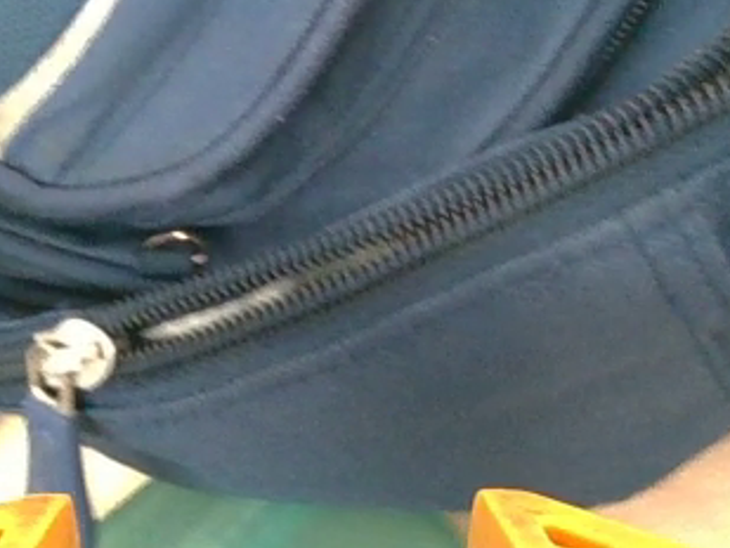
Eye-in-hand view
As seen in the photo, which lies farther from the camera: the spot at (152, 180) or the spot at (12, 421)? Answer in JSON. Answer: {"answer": "spot at (12, 421)"}
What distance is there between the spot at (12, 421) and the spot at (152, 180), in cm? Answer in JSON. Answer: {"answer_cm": 10}
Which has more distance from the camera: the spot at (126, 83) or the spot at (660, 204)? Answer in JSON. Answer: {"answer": "spot at (126, 83)"}
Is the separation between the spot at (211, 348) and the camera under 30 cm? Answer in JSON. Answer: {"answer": true}
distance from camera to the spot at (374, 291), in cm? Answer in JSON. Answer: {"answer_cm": 13}
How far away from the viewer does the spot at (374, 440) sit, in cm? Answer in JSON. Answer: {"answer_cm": 15}
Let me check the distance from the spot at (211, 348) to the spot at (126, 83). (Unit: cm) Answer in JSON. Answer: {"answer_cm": 5}
